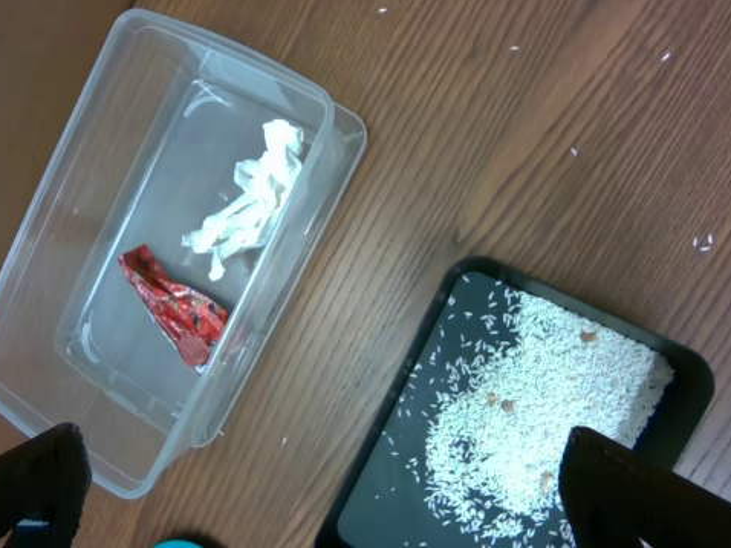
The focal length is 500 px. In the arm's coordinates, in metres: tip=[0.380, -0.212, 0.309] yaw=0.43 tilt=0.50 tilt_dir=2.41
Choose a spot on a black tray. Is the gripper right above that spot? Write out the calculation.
Black tray: at (687, 395)
Spot straight below the gripper: (407, 322)
Error right in the picture ≈ 0.194 m
Error up in the picture ≈ -0.046 m
Picture right, in the arm's axes = (cos(yaw), sin(yaw)) = (cos(0.43), sin(0.43)) = (0.909, 0.417)
Picture up, in the arm's axes = (-sin(yaw), cos(yaw)) = (-0.417, 0.909)
Move = error right * picture right + error up * picture up = 0.194 * (0.909, 0.417) + (-0.046) * (-0.417, 0.909) = (0.196, 0.039) m
Target = tip + move = (0.380, -0.212) + (0.196, 0.039) = (0.576, -0.173) m
Length of the move = sqrt(0.196^2 + 0.039^2) = 0.200 m
Lined up (within 0.02 m)? 0.200 >= 0.02, so no
